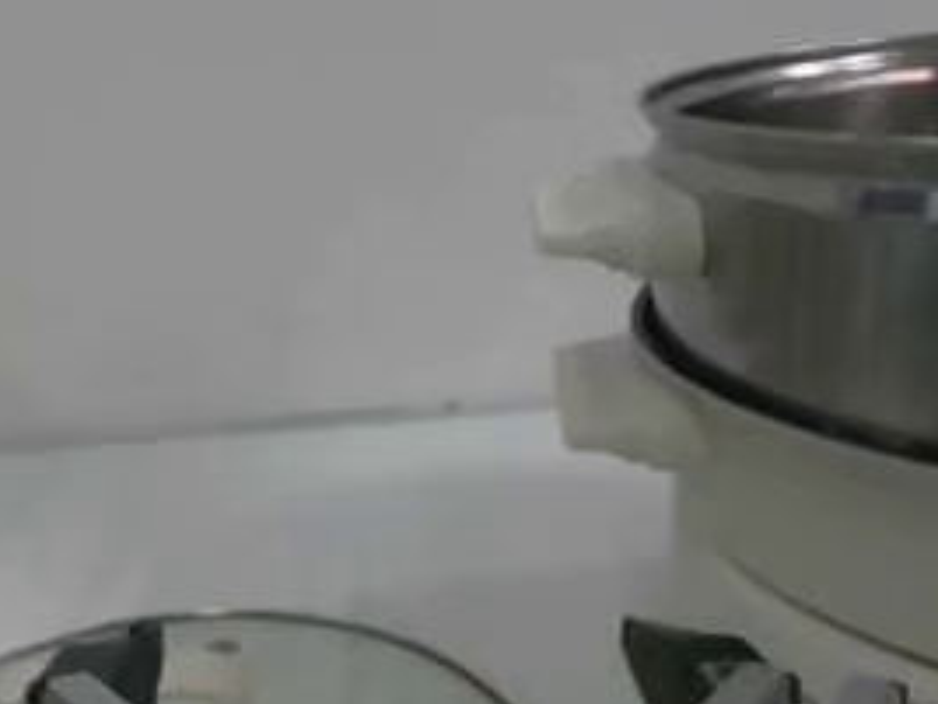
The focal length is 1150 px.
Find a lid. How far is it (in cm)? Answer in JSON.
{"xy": [281, 681], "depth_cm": 46.3}
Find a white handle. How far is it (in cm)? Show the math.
Location: (617, 218)
Opposite edges: (533, 218), (701, 218)
Span in the image = 701 − 533 = 168 px
True span ≈ 4.9 cm
Depth = focal length × true span ÷ span in the image = 1150 × 4.9 ÷ 168 = 33.5 cm
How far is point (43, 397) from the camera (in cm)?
73.8
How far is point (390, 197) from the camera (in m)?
0.684
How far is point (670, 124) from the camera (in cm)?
32.4
